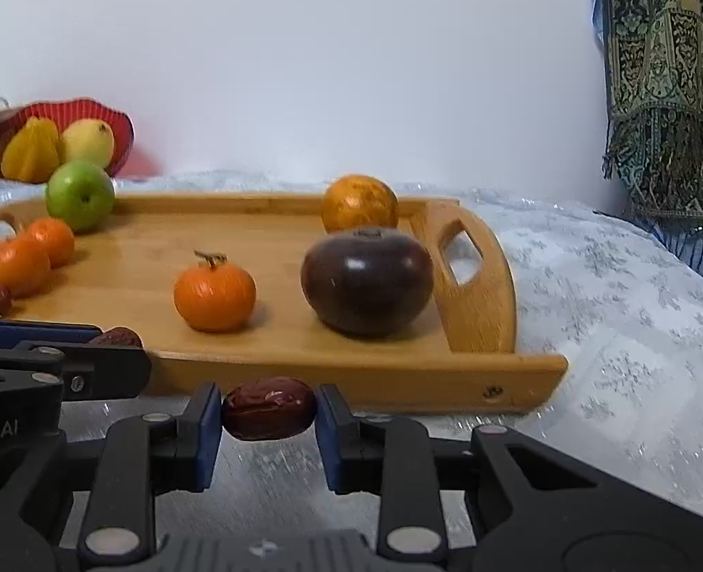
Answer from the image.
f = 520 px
the pale patterned cloth at 653,325 depth estimate: 292 mm
the tray at 147,256 depth estimate: 337 mm
pixel 81,377 depth estimate: 142 mm
